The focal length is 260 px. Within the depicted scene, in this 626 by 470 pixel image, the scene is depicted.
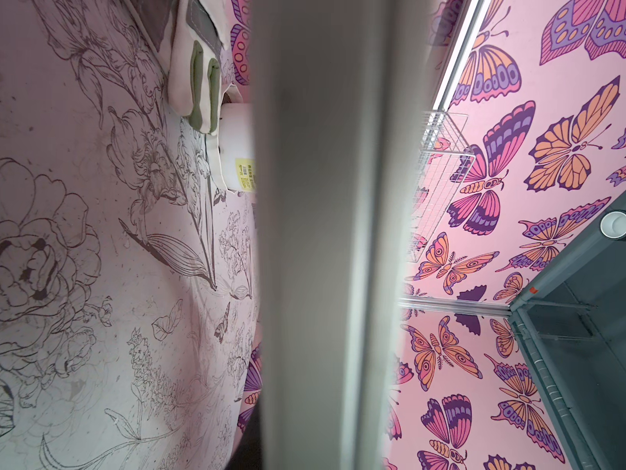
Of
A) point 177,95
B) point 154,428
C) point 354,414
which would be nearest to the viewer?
point 354,414

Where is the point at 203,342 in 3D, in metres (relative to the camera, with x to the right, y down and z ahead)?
(-0.176, 0.160, 0.419)

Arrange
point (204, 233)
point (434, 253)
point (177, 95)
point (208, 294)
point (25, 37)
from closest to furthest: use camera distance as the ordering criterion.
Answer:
point (25, 37), point (177, 95), point (204, 233), point (208, 294), point (434, 253)

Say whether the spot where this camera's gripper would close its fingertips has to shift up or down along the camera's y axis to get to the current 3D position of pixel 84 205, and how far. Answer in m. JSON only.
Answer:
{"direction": "up", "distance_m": 0.068}

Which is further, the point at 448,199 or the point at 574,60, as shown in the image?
the point at 448,199

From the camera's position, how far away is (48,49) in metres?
0.146

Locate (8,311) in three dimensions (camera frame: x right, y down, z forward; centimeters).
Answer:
(-16.4, 3.9, 13.8)

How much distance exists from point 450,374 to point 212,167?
888mm

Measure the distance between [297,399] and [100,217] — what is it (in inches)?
8.28

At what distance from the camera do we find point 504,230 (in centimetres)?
75.3

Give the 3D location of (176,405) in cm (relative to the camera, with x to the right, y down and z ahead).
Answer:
(-17.9, 20.8, 34.5)

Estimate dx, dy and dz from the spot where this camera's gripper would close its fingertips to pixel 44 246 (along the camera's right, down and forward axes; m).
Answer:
(-0.159, -0.043, 0.058)

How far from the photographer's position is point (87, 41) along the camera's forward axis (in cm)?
17.0

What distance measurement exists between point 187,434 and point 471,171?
0.739m

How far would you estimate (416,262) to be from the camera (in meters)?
0.853

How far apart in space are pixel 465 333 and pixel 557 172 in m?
0.549

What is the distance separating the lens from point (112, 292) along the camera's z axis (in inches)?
8.38

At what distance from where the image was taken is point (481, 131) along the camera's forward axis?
1.864 feet

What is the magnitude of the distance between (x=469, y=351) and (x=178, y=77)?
1.045m

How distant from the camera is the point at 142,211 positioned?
24.2 centimetres

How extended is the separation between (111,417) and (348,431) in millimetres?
263

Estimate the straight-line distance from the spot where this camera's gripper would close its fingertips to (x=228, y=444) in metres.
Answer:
0.713

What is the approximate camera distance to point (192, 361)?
382 millimetres

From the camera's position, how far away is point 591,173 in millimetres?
630

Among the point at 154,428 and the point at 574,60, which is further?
the point at 574,60

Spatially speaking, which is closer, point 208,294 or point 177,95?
point 177,95

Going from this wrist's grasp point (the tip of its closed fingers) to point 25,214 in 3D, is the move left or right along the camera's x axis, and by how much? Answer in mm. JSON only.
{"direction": "left", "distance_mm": 158}
